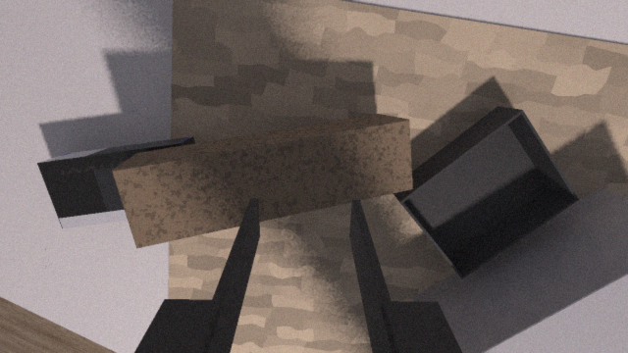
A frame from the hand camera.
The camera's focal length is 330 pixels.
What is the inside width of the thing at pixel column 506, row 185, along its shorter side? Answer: Around 0.073 meters
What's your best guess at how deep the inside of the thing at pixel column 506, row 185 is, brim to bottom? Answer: Around 0.025 meters
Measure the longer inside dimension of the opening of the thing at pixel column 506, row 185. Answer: Around 0.089 meters
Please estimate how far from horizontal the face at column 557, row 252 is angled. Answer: Around 90 deg
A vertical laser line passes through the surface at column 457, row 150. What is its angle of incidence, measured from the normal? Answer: Around 90 deg
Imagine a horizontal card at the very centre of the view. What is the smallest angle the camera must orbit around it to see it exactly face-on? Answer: Around 17 deg
